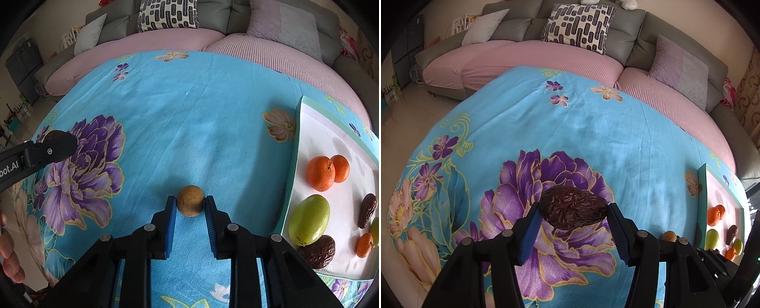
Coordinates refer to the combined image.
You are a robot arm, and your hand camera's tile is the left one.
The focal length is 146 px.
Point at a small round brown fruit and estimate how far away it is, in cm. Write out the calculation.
Pixel: (189, 201)
Opposite edges: (190, 185), (190, 217)
Size in the image = 217 − 185 = 32 px
True size ≈ 2.7 cm
Depth = focal length × true size ÷ size in the image = 146 × 2.7 ÷ 32 = 12.3 cm
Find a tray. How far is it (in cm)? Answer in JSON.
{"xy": [290, 179], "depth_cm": 11.1}
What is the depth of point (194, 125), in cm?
17.5
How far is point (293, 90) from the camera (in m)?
0.21
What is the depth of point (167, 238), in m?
0.07
